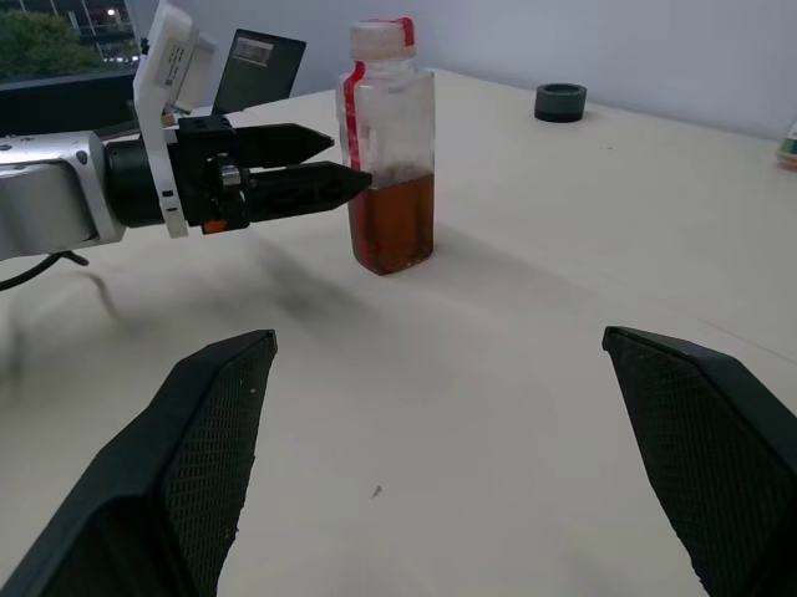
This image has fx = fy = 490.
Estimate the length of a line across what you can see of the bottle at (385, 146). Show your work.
Actual size ≈ 6.3 cm
Edges: (343, 146), (433, 146)
Size in pixels = 433 − 343 = 90 px
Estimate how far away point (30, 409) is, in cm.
28.7
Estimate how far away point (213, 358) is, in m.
0.079
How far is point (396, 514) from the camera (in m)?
0.221
